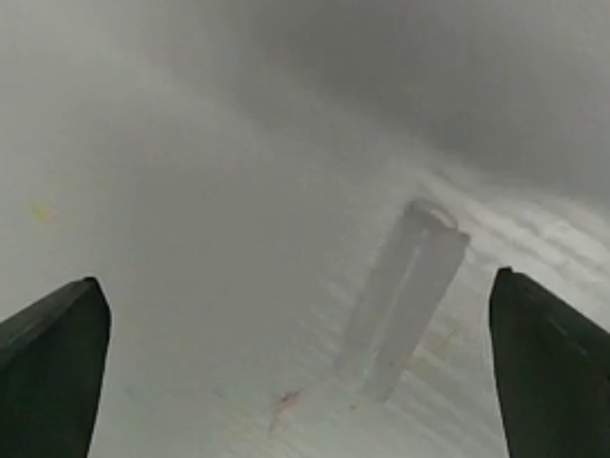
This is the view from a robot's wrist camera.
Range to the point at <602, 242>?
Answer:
About 0.168 m.
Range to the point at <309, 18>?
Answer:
About 0.169 m.
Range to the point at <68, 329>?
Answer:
About 0.127 m.
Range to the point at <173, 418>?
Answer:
About 0.226 m.
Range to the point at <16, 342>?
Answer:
About 0.113 m.
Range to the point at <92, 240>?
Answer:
About 0.210 m.
